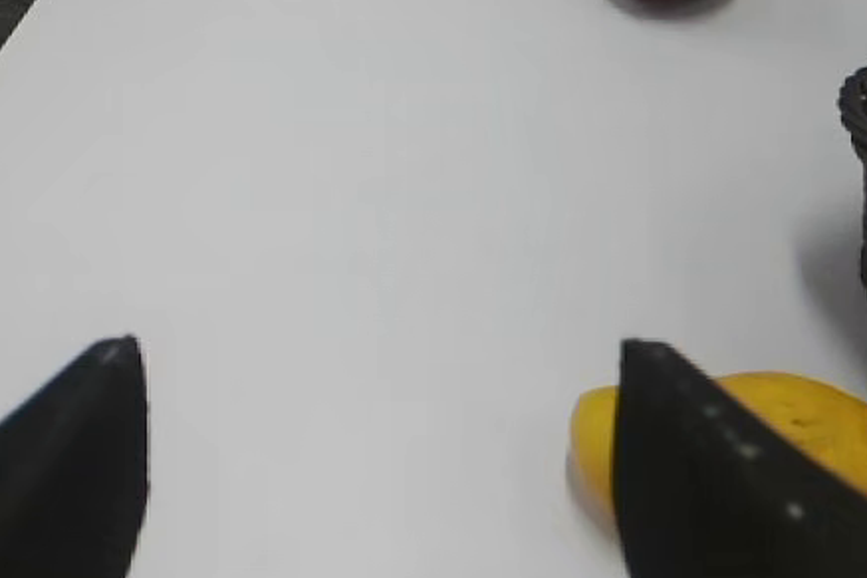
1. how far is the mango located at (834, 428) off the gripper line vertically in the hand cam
139 mm down.
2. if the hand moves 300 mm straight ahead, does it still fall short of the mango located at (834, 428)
No.
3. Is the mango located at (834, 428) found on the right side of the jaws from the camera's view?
Yes.
